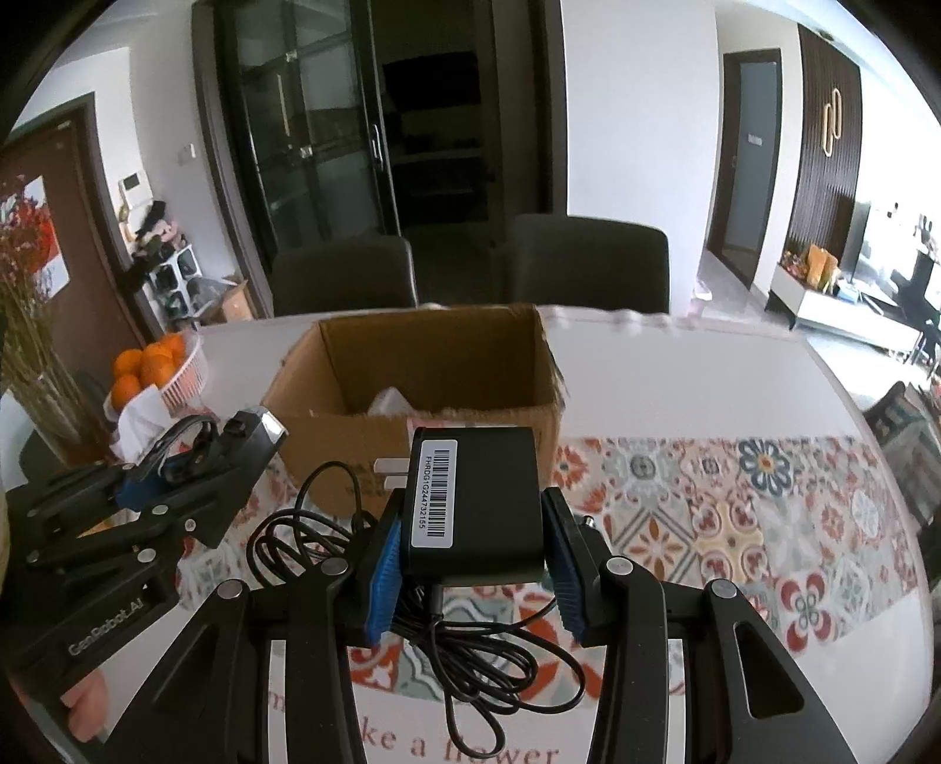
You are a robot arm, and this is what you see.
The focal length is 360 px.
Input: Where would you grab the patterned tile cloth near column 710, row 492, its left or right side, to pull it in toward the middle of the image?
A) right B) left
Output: B)
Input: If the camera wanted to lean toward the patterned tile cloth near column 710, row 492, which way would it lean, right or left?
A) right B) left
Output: A)
